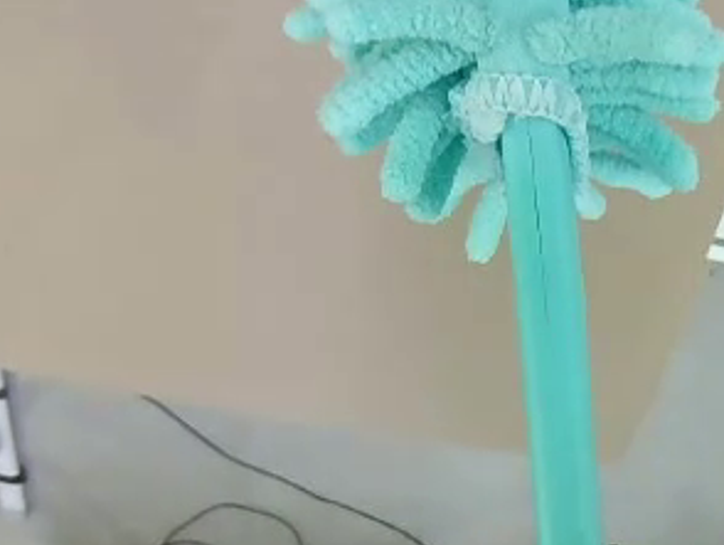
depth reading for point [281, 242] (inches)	18.2
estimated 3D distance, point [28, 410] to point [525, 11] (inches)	68.9
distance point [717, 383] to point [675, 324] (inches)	44.4
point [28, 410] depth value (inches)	67.2
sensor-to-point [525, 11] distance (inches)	5.2
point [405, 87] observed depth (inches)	5.4
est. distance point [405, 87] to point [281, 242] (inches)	12.9
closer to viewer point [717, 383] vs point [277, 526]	point [717, 383]
